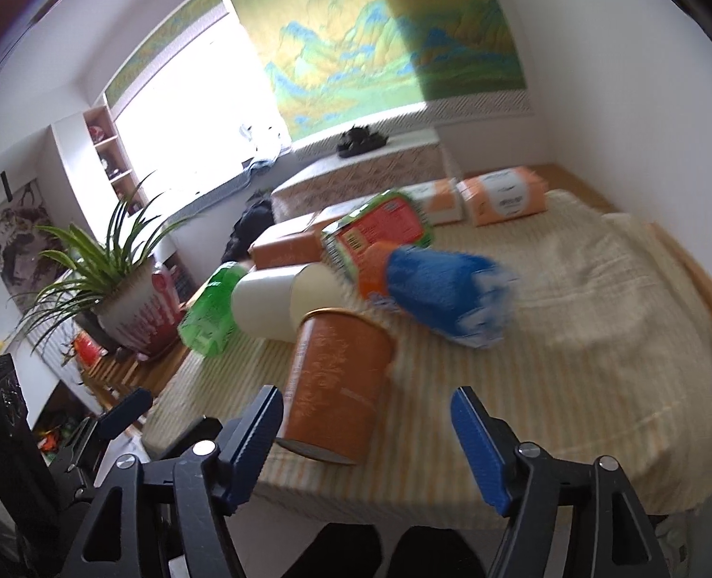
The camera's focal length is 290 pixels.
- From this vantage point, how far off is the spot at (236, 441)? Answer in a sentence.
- The spot at (236, 441) sits about 7.6 centimeters away.
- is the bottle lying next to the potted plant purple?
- no, it's green
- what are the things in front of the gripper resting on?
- a table with a striped cloth
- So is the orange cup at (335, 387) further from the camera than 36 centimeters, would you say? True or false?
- false
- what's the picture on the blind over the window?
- it shows a landscape of blue and green mountains on a yellowish-green background.
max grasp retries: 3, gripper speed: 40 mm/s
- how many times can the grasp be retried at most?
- the grasp can be retried up to 3 times.
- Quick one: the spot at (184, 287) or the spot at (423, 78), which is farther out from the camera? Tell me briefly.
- the spot at (184, 287)
